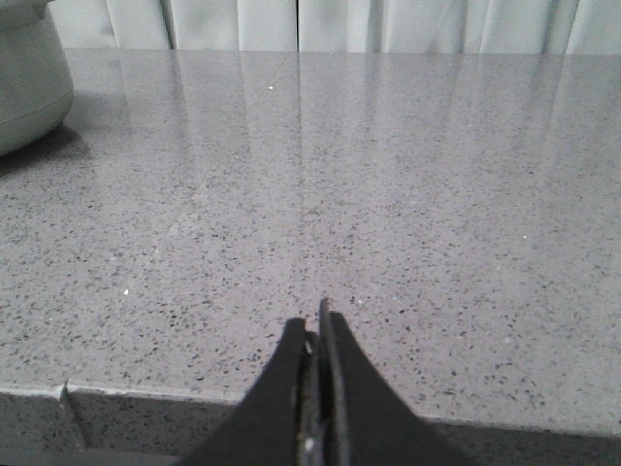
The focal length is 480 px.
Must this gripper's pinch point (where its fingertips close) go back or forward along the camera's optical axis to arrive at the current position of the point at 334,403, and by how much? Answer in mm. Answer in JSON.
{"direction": "back", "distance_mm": 38}

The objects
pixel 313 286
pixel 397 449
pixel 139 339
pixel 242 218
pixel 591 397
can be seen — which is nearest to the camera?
pixel 397 449

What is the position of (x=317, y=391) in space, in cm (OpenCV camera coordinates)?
(0.2, 3.4, 9.7)

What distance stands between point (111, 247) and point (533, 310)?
0.736 feet

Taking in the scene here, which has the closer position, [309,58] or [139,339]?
[139,339]

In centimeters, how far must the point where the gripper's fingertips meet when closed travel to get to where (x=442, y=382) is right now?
9.3

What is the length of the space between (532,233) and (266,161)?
0.646ft

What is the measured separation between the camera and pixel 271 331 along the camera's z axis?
0.214 meters

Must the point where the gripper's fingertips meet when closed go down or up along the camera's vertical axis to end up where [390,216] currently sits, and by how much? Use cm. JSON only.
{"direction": "up", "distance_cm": 3.6}

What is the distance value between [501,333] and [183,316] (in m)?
0.143

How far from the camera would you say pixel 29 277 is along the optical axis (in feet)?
0.823

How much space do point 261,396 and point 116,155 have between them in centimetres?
35.1

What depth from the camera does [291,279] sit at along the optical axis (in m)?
0.247

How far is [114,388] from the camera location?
0.618 feet

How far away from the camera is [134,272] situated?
0.830 ft

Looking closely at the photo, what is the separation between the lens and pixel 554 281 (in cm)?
24.3

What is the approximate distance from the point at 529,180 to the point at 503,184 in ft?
0.075

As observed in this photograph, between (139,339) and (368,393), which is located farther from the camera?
(139,339)

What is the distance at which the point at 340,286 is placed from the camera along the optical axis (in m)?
0.241

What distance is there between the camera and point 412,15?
2.259 feet

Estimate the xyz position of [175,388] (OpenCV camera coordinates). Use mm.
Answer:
(-52, 65, 188)

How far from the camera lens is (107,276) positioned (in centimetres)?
25.1

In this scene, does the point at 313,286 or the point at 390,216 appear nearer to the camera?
the point at 313,286

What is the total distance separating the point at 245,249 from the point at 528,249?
157mm

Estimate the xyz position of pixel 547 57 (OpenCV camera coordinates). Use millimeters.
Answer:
(334, -228, 671)

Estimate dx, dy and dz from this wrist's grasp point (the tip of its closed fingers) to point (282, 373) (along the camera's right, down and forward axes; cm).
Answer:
(-0.7, -0.5, -3.0)

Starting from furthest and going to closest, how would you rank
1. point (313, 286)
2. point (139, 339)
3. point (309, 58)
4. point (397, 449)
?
1. point (309, 58)
2. point (313, 286)
3. point (139, 339)
4. point (397, 449)
